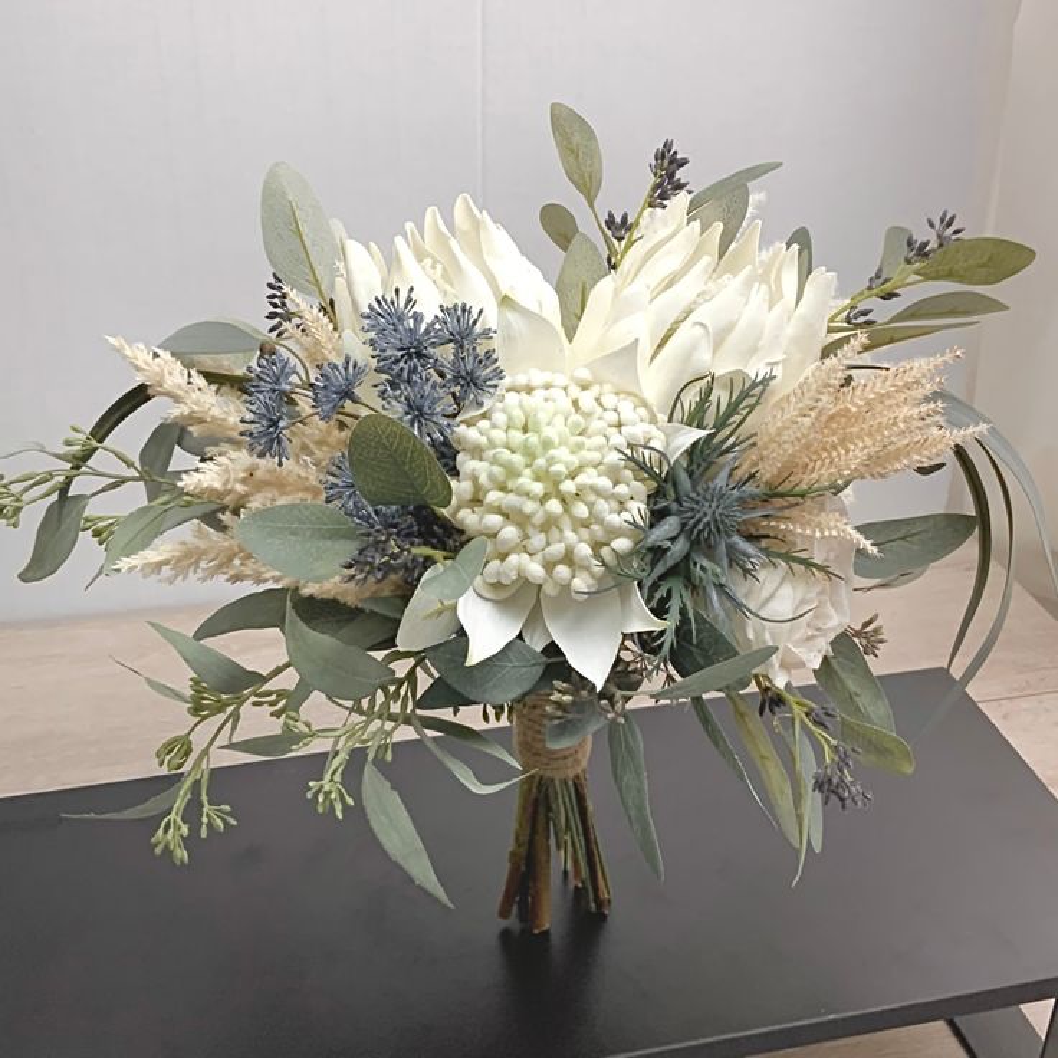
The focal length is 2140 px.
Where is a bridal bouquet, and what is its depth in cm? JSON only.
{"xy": [546, 506], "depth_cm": 70.2}
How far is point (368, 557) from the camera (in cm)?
70.7
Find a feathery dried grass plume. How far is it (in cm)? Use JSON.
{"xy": [856, 424], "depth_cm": 72.5}
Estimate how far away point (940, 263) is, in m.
0.770
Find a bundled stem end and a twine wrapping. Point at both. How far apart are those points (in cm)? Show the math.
Bundled stem end: pixel (551, 824), depth ≈ 88.9 cm
Twine wrapping: pixel (539, 746), depth ≈ 86.1 cm
Gap in the image plane ≈ 3.5 cm
Depth gap = 88.9 − 86.1 = 2.8 cm
Distance = √(gap in the image plane² + depth gap²) = √(3.5² + 2.8²) = 4.5 cm
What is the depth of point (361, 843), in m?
0.966
